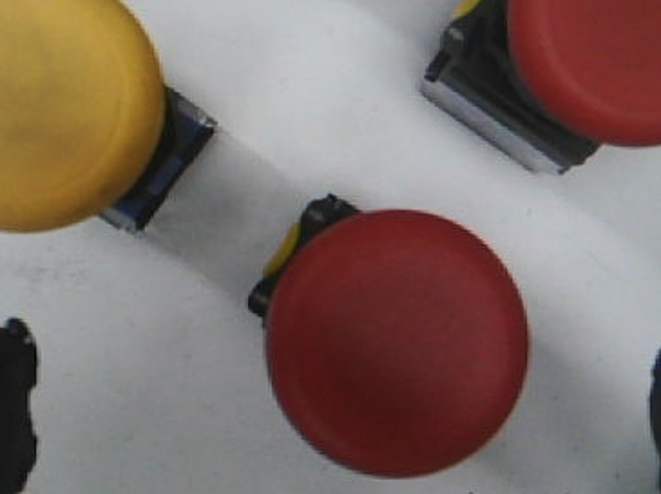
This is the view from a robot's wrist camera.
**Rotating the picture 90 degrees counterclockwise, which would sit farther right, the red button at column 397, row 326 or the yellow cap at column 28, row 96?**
the red button

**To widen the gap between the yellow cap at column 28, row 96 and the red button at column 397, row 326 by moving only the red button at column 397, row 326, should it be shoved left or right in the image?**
right

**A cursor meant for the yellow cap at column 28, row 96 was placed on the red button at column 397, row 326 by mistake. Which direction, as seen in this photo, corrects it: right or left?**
left

